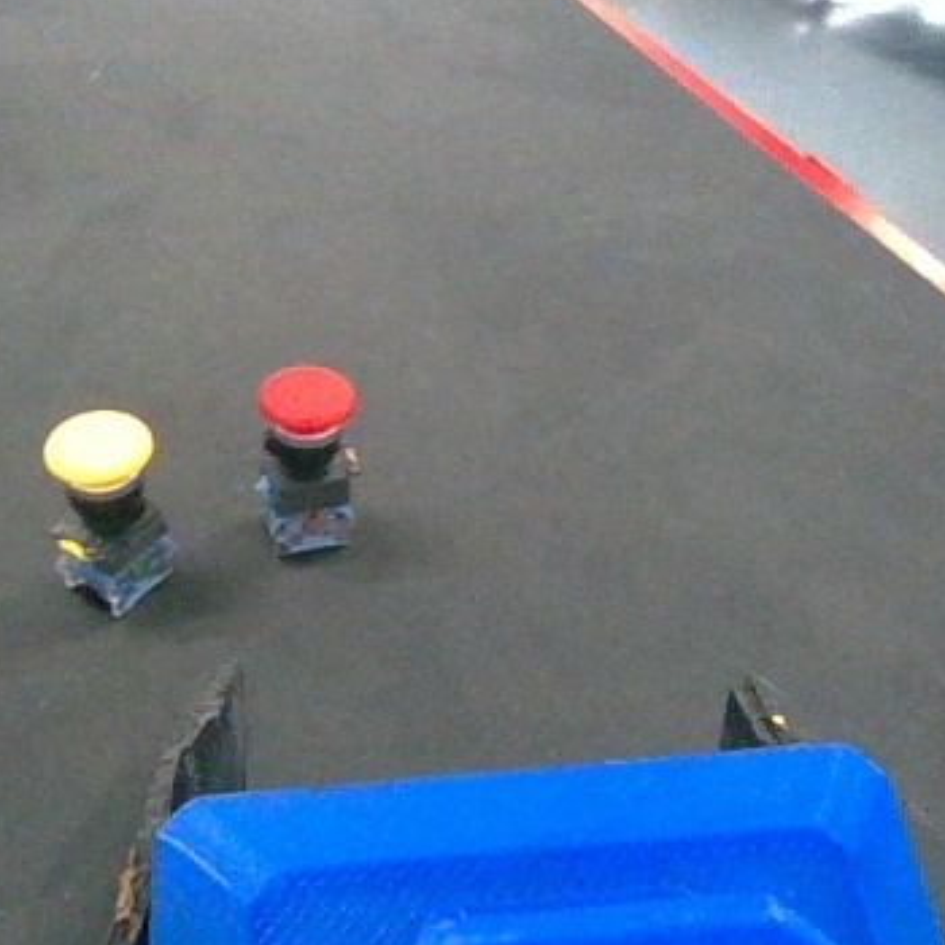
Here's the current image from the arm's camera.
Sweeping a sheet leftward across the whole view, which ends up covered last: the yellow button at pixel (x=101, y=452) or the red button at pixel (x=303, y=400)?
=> The yellow button.
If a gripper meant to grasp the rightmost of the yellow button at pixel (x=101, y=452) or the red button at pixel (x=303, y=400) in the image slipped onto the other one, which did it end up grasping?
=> The yellow button.
